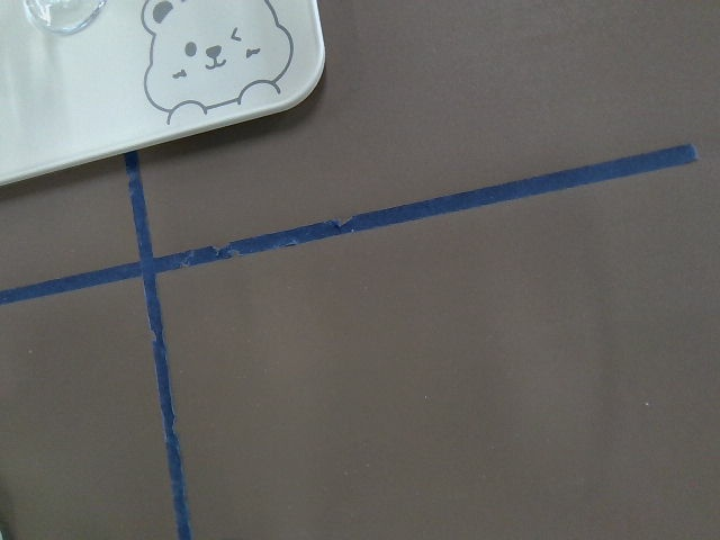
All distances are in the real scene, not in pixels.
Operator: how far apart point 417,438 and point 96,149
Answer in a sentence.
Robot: They're about 27.8 cm apart.
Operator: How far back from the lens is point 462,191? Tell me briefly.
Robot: About 29.6 cm.
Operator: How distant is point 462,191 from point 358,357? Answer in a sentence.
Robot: They're about 11.4 cm apart.
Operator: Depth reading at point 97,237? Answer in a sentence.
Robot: The camera is 34.8 cm from point 97,237.
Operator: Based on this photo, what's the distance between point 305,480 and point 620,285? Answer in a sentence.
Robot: I get 21.1 cm.
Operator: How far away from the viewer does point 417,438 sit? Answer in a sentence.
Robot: The camera is 29.7 cm from point 417,438.
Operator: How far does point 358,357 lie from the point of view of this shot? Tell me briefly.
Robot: Somewhere near 30.6 cm.
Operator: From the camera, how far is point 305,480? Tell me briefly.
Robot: Maybe 31.1 cm.
